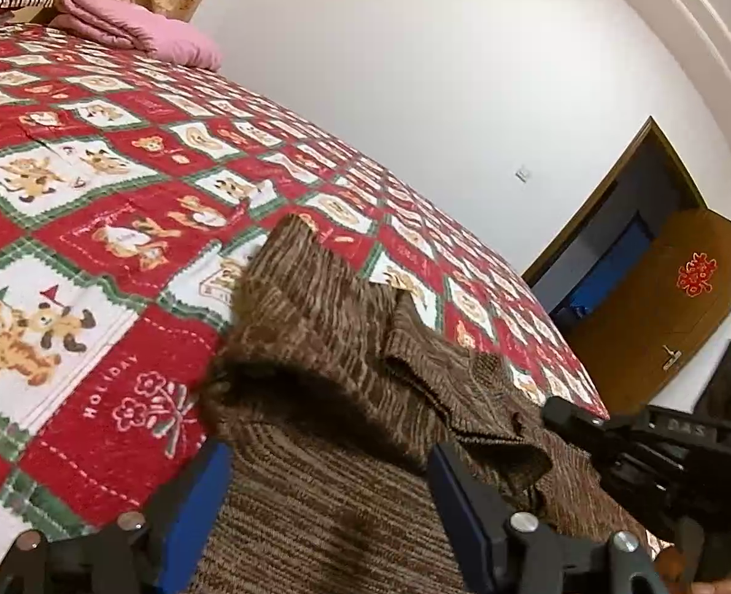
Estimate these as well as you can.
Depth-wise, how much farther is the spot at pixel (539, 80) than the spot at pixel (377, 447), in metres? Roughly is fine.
It's 1.59m farther away.

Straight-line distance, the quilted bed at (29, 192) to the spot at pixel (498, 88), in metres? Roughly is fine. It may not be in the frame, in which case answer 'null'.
roughly 2.20m

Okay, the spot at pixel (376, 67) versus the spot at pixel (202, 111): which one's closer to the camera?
The spot at pixel (202, 111), I think.

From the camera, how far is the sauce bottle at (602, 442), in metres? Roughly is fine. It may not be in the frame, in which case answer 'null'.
null

